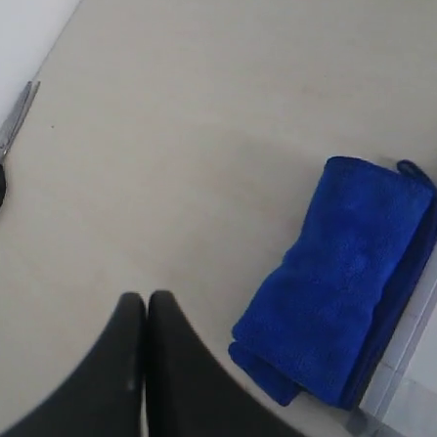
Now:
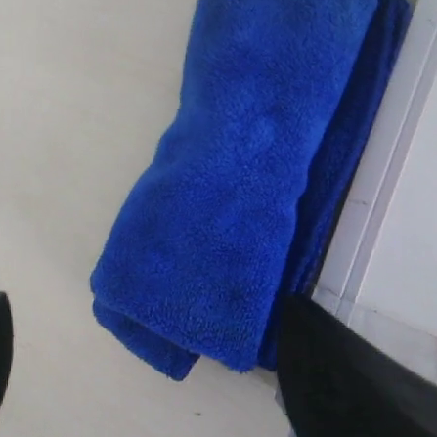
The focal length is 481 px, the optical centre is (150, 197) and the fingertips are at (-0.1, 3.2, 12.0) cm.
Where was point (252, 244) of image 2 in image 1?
[345, 326]
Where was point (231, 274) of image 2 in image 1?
[330, 342]
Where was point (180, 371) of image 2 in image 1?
[286, 399]
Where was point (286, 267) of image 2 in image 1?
[363, 345]
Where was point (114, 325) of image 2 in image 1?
[246, 362]
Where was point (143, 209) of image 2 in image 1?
[274, 293]
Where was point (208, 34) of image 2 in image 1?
[328, 200]
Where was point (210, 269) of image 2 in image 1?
[316, 336]
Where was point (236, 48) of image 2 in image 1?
[345, 212]
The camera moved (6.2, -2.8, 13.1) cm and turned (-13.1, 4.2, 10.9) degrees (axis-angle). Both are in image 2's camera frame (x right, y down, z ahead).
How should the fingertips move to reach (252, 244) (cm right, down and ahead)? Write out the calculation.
Same point in image 1: (345, 326)
Lens distortion: small
Corrected for the turn = (345, 326) rotated by (13.1, -4.2, -10.9) degrees = (310, 178)
Parallax in y = 178 − 244 = -66 px
Pixels from centre = 178 − 197 = -19 px
Depth = (focal length × move down − pixels from centre × move ahead) / parallax = (481 × (-2.8) − (-19) × 13.1) / (-66) = (-1346.8 − (-248.9)) / (-66) = -1097.9 / (-66) = 16.6 cm
Right of the camera = (x − centre x) × depth / focal length = (252 − 150) × 16.6 / 481 = 3.5 cm
Down from the camera = (y − centre y) × depth / focal length = (244 − 197) × 16.6 / 481 = 1.6 cm
Offset = (right, down, depth) − fingertips = (3.5, 1.6, 16.6) − (-0.1, 3.2, 12.0) = (3.6, -1.6, 4.6) cm
If I closed now, would that point be between the fingertips? no
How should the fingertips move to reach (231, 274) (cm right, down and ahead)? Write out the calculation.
Same point in image 1: (330, 342)
Lens distortion: small
Corrected for the turn = (330, 342) rotated by (13.1, -4.2, -10.9) degrees = (298, 196)
Parallax in y = 196 − 274 = -78 px
Pixels from centre = 196 − 197 = -1 px
Depth = (focal length × move down − pixels from centre × move ahead) / parallax = (481 × (-2.8) − (-1) × 13.1) / (-78) = (-1346.8 − (-13.1)) / (-78) = -1333.7 / (-78) = 17.1 cm
Right of the camera = (x − centre x) × depth / focal length = (231 − 150) × 17.1 / 481 = 2.9 cm
Down from the camera = (y − centre y) × depth / focal length = (274 − 197) × 17.1 / 481 = 2.7 cm
Offset = (right, down, depth) − fingertips = (2.9, 2.7, 17.1) − (-0.1, 3.2, 12.0) = (3.0, -0.5, 5.1) cm
If I closed now, would that point be between the fingertips? no
